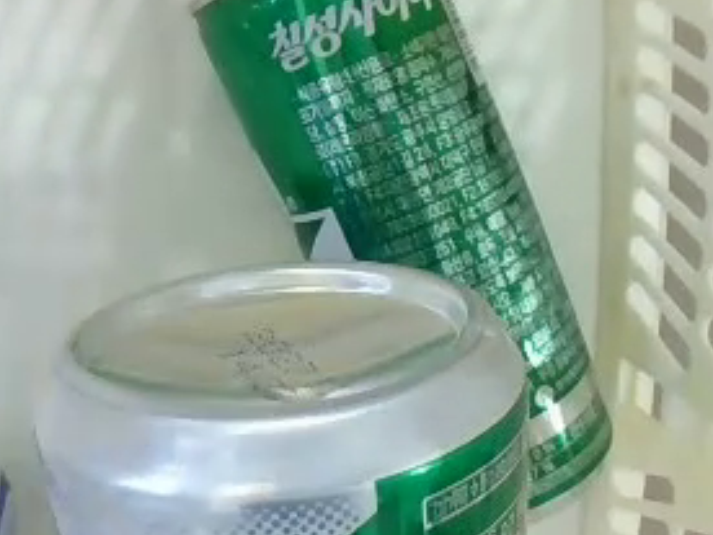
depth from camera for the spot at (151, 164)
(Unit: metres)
It's roughly 0.224 metres from the lens.

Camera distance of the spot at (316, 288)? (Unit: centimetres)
Roughly 11.7 centimetres.

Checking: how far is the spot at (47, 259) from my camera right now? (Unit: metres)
Around 0.224 metres.

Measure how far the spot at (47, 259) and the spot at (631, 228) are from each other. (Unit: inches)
Roughly 5.8 inches in a straight line.

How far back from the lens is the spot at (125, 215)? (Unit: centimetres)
Depth: 22.5 centimetres.

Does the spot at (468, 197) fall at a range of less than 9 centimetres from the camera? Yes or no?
No.

